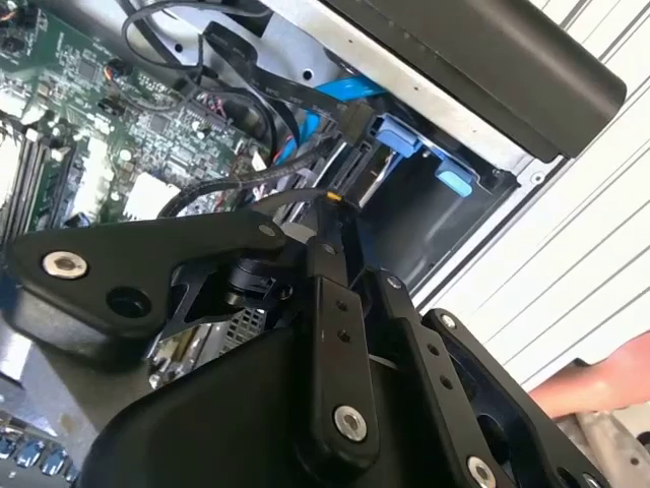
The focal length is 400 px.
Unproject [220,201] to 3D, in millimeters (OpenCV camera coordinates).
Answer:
(-82, -32, 321)

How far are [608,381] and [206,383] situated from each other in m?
0.658

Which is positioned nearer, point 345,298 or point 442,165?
point 345,298

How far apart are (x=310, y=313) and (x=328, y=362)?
0.016 metres

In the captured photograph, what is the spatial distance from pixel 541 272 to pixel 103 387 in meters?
0.382

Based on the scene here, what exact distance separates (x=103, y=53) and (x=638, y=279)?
0.484 m

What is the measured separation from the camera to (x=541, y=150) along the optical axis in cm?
15.3

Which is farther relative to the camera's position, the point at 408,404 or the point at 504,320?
the point at 504,320

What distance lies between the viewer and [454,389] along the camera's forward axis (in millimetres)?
84

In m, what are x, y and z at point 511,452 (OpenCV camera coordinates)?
(0.043, 0.048, 0.091)

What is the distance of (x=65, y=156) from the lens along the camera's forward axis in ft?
1.042

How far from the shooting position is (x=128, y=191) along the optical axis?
340 mm

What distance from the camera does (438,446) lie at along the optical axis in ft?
0.231

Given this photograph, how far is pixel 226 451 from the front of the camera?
60mm

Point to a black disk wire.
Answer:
(242, 182)

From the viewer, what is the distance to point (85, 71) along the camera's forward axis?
11.66 inches

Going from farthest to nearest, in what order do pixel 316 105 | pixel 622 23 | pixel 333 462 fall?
pixel 622 23, pixel 316 105, pixel 333 462

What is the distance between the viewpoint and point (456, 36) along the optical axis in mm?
136
